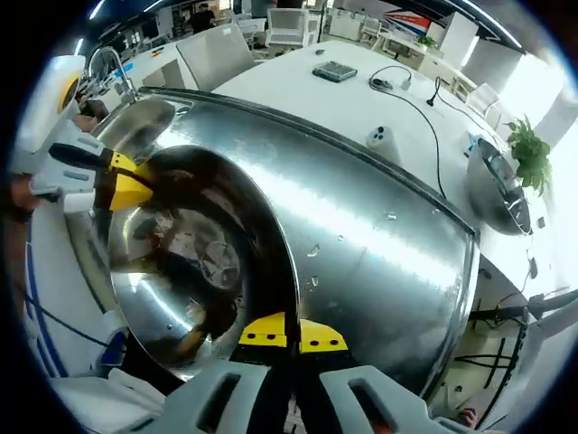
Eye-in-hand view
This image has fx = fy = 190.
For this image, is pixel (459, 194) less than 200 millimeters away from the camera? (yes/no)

no

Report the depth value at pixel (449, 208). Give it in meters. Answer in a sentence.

Pixel (449, 208) sits 0.270 meters from the camera.

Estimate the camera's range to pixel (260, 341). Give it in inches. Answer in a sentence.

The range from the camera to pixel (260, 341) is 2.9 inches.

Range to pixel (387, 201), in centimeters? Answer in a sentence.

The range from the camera to pixel (387, 201) is 27.2 centimeters.

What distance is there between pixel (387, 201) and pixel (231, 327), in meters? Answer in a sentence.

In the real scene, pixel (387, 201) and pixel (231, 327) are separated by 0.266 meters, point to point.

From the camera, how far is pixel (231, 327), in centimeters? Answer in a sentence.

Measured from the camera, pixel (231, 327) is 12.6 centimeters away.

